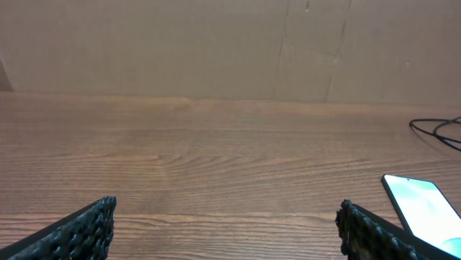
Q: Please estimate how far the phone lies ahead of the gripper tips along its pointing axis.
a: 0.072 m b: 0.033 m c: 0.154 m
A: c
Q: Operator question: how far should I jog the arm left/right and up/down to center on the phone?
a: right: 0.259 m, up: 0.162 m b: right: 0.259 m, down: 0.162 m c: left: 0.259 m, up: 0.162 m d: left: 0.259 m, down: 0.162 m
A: b
